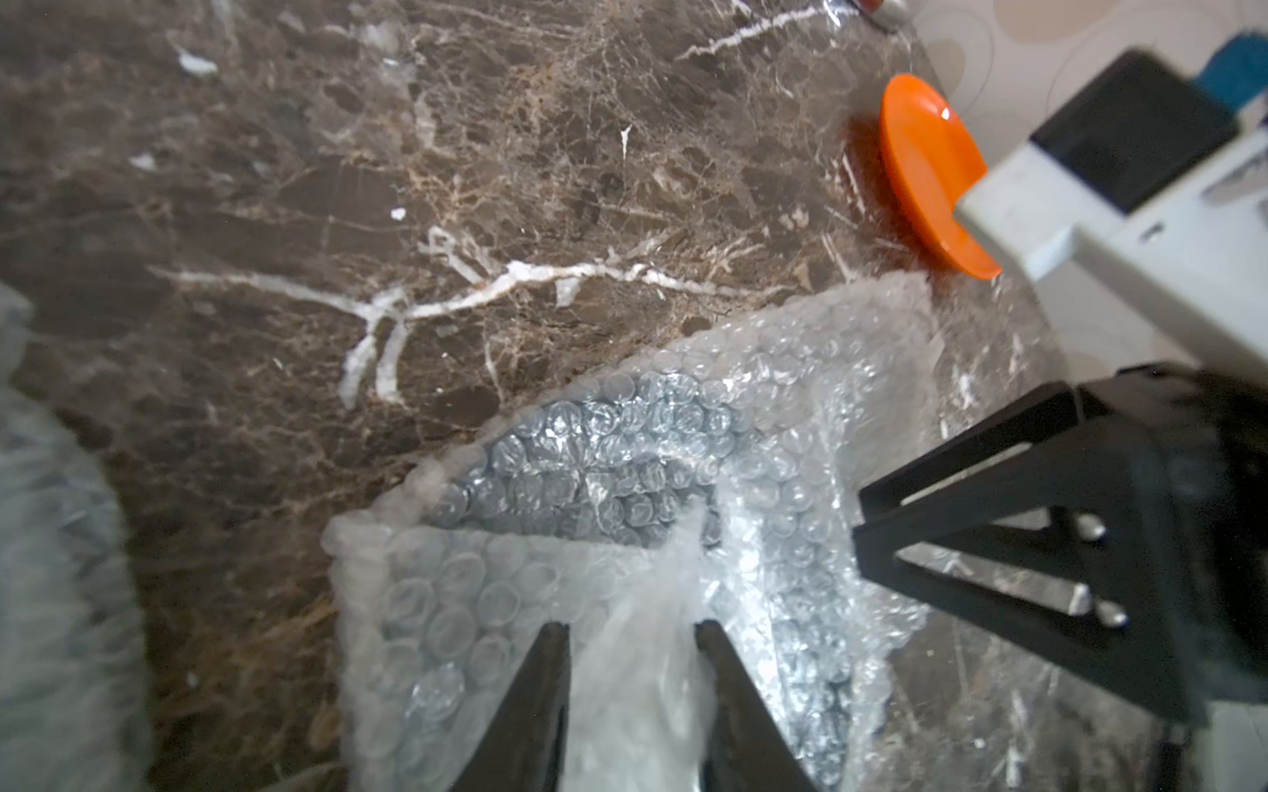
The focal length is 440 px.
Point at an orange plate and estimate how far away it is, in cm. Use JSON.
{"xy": [935, 163], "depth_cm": 33.4}
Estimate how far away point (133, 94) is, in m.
0.109
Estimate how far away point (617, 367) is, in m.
0.159
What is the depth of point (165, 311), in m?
0.102
